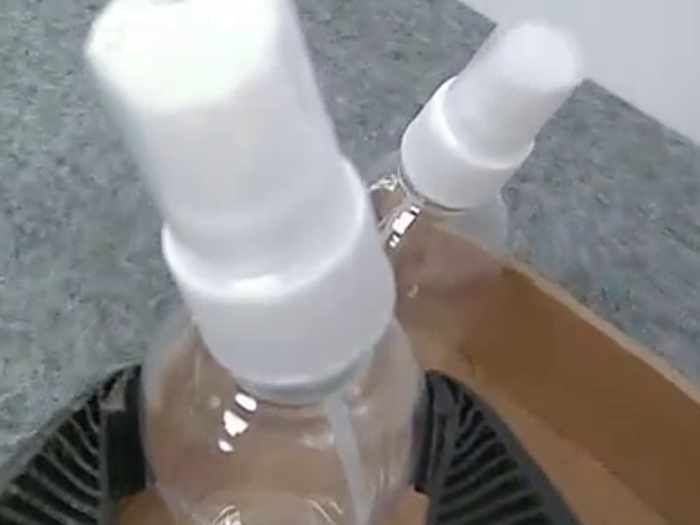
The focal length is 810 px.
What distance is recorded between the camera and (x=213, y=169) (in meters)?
0.066

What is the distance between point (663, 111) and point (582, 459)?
0.172 metres

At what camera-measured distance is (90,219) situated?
0.280 meters

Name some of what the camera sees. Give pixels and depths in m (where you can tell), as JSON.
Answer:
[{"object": "cardboard box", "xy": [614, 391], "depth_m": 0.234}, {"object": "upright clear bottle", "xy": [273, 447]}]

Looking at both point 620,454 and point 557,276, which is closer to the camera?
point 620,454

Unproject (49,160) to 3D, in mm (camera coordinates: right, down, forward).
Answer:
(-110, -37, 290)

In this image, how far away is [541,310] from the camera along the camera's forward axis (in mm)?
234

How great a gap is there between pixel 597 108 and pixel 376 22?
0.105 m

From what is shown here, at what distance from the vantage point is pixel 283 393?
9.6 centimetres

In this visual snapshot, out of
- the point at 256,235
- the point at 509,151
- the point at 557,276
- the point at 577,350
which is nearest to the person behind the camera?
the point at 256,235

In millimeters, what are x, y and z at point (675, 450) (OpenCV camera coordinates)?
(91, 52, 233)

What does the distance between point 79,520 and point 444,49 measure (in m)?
0.308

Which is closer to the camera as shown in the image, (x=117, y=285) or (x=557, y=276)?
(x=117, y=285)

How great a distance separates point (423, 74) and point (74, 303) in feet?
0.591

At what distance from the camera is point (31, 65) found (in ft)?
1.029

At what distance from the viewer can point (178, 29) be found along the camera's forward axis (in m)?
0.062

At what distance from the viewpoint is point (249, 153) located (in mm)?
65

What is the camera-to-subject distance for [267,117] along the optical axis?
0.210ft
